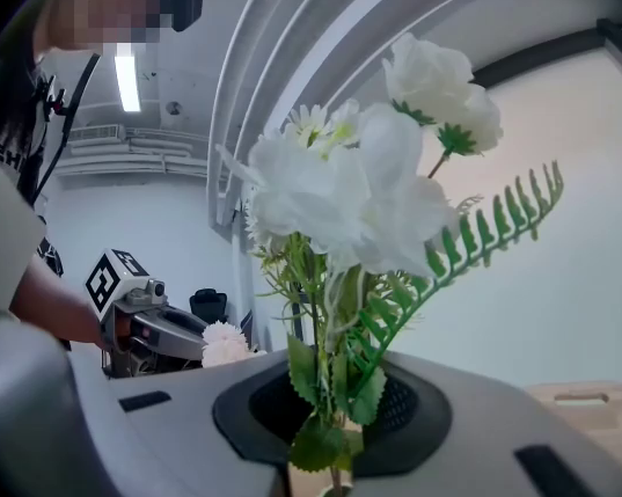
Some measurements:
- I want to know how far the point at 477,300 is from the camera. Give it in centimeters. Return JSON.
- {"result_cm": 47.7}
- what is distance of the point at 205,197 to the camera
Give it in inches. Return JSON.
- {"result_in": 97.8}
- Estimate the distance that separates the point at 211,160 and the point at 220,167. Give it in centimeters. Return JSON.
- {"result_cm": 12.8}
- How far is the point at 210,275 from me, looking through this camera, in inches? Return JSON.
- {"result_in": 90.1}
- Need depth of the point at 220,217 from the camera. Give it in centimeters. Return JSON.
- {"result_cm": 236.1}
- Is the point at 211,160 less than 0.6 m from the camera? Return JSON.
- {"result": false}
